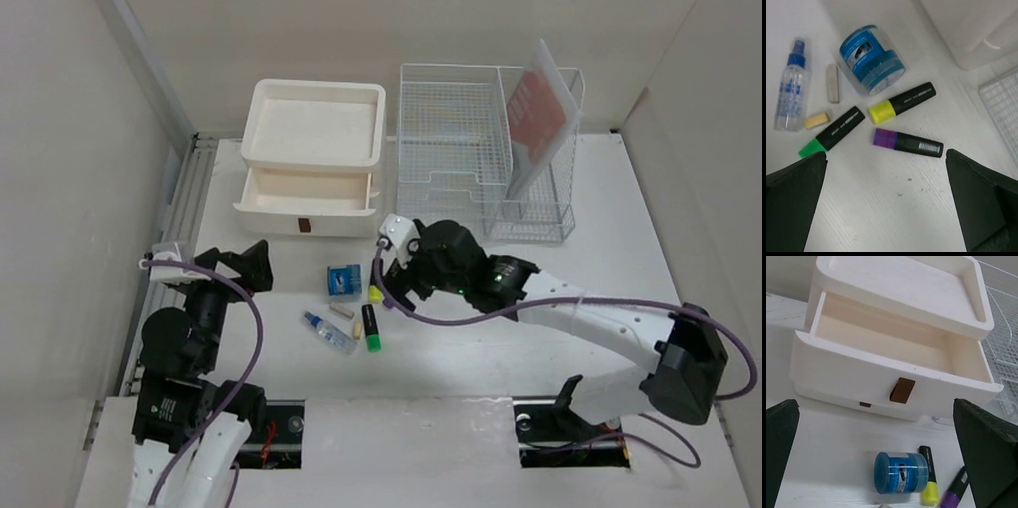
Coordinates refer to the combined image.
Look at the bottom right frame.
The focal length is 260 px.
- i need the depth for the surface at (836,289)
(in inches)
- About 12.8 in.
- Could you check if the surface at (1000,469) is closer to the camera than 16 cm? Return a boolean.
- True
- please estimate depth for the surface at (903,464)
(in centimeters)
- Maybe 41.1 cm.
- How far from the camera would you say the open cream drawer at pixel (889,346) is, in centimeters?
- I'd estimate 40.8 cm.
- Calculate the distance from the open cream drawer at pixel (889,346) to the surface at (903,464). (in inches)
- About 7.4 in apart.
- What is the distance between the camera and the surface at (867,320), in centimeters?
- 42.2 cm or so.
